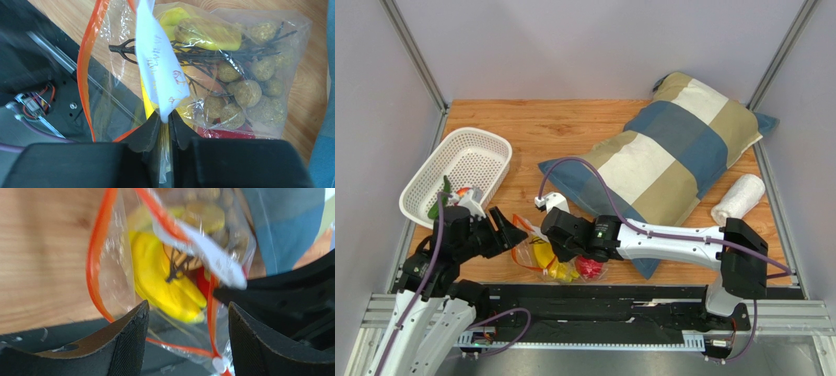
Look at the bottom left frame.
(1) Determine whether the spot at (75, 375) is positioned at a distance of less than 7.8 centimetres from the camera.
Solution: yes
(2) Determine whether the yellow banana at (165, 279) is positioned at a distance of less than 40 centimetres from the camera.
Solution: yes
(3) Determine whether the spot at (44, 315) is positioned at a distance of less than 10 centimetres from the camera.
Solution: no
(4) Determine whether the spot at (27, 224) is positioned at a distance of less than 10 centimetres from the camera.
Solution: no
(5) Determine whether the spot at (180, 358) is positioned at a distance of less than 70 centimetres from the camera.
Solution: yes
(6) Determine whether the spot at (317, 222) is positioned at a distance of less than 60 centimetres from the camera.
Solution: yes
